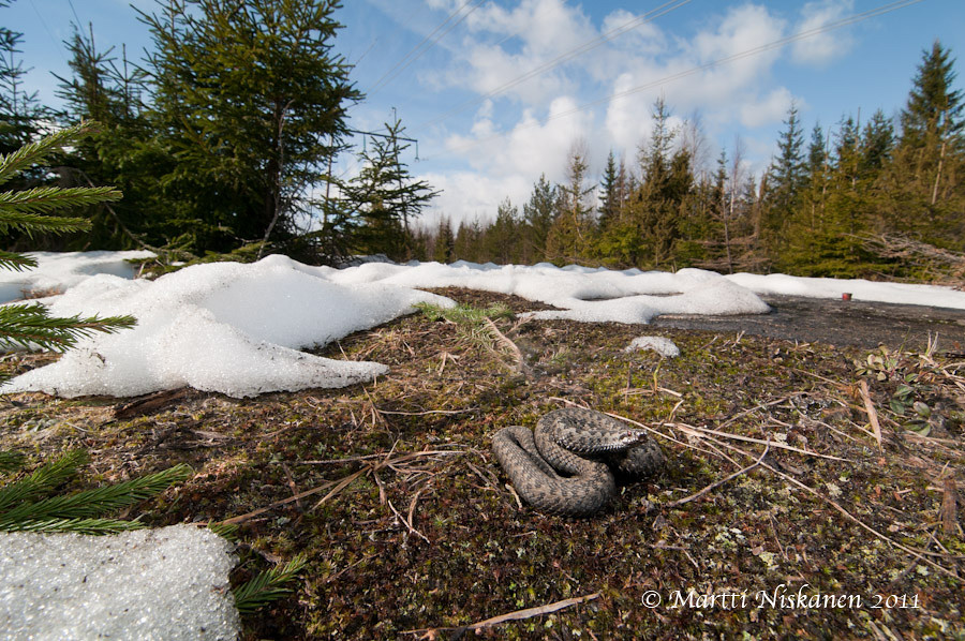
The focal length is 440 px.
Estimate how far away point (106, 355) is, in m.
0.615
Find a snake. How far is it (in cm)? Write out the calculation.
Location: (574, 459)
Edge pixels: (501, 463), (662, 455)
Apparent size = sqrt((662 - 501)^2 + (463 - 455)^2) = 161 px
Actual size ≈ 18.2 cm
Distance = focal length * actual size / apparent size = 440 * 18.2 / 161 = 49.7 cm
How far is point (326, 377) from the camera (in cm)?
64.9
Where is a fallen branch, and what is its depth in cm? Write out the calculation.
Location: (722, 480)
Edge pixels: (664, 506), (770, 449)
Apparent size = sqrt((770 - 664)^2 + (506 - 449)^2) = 120 px
Actual size ≈ 12.4 cm
Distance = focal length * actual size / apparent size = 440 * 12.4 / 120 = 45.5 cm
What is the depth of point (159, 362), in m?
0.623
